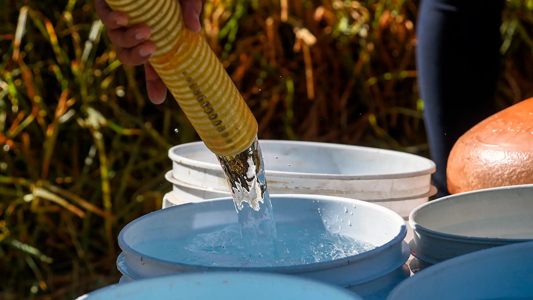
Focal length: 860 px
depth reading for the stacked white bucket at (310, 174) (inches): 41.7
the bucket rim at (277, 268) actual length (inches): 10.2
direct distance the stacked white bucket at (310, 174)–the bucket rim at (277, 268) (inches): 12.5
